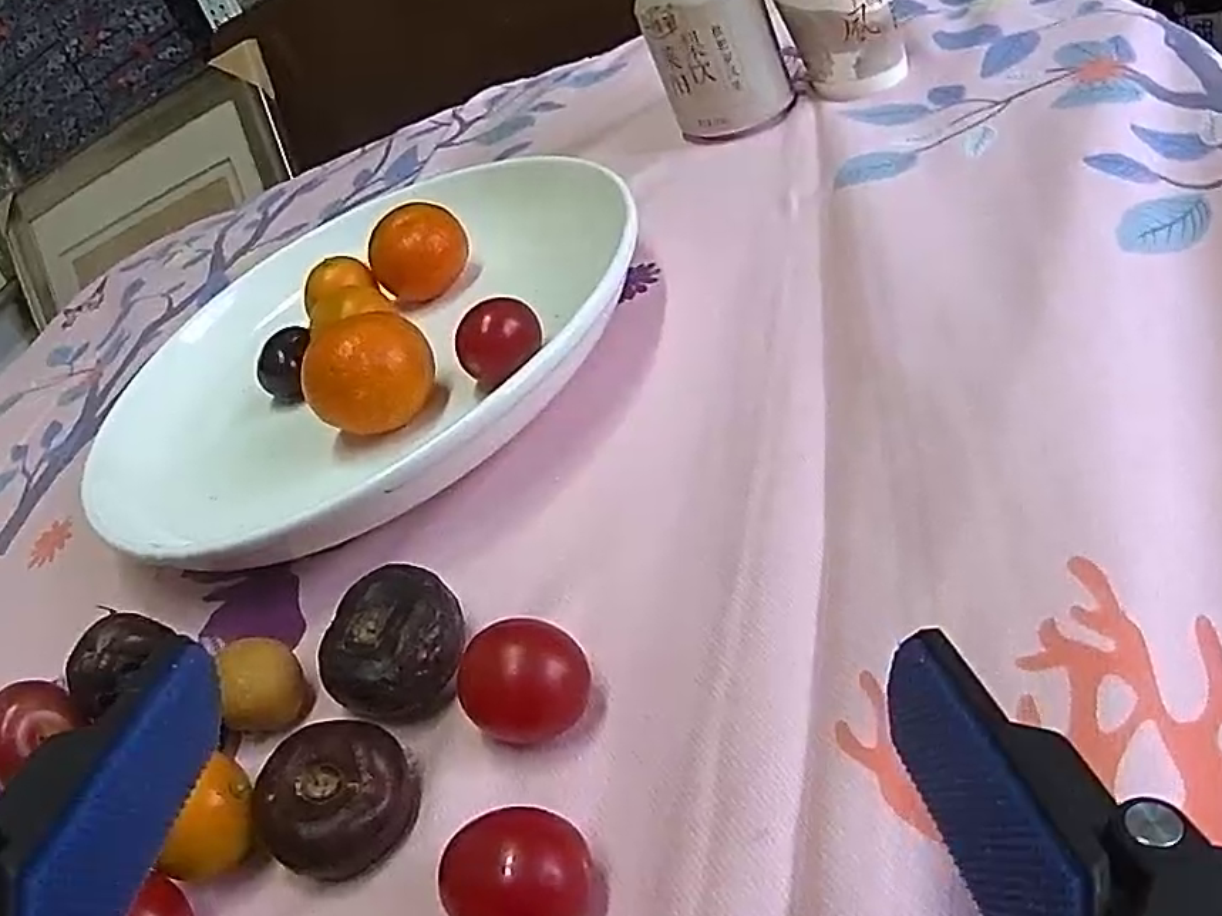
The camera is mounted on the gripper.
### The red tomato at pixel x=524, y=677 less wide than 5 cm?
Yes

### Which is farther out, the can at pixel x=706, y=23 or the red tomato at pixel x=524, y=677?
That would be the can.

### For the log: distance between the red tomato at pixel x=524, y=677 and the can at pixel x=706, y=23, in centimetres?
roughly 32.3 cm

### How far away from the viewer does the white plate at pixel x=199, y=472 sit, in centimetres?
34.8 cm from the camera.

